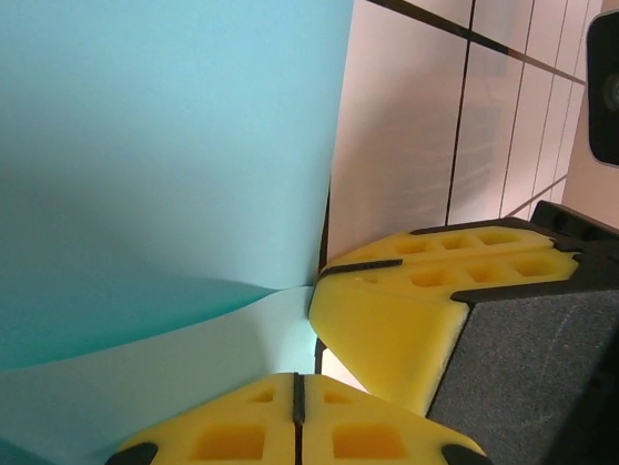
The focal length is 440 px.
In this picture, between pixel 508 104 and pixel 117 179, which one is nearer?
pixel 117 179

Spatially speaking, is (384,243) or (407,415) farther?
(384,243)

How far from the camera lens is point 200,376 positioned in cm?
9.4

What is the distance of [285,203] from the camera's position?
0.351ft

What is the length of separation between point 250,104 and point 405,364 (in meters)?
0.067

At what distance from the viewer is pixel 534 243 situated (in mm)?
123

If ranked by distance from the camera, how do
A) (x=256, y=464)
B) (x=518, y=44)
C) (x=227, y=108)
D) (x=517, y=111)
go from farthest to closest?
1. (x=517, y=111)
2. (x=518, y=44)
3. (x=227, y=108)
4. (x=256, y=464)

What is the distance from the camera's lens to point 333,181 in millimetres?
122

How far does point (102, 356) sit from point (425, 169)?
136mm

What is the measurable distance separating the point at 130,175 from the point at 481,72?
182mm

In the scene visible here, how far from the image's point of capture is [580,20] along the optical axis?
1.257 ft

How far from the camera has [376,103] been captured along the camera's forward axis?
133 mm

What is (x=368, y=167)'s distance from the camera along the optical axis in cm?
13.6

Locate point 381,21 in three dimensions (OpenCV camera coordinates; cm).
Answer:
(2.0, -6.0, 12.5)

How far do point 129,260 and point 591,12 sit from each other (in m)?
0.506

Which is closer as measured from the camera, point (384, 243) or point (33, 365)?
point (33, 365)

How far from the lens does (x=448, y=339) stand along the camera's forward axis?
0.095 metres

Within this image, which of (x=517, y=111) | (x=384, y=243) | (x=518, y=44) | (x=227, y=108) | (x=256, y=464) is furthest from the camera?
(x=517, y=111)

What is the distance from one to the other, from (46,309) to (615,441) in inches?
5.10

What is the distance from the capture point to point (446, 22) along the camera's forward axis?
162 millimetres

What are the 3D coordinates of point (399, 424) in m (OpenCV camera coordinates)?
(0.014, 0.031, 0.070)

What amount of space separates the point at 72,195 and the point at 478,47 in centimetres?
18.6

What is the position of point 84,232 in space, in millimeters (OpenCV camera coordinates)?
(-35, 0, 68)
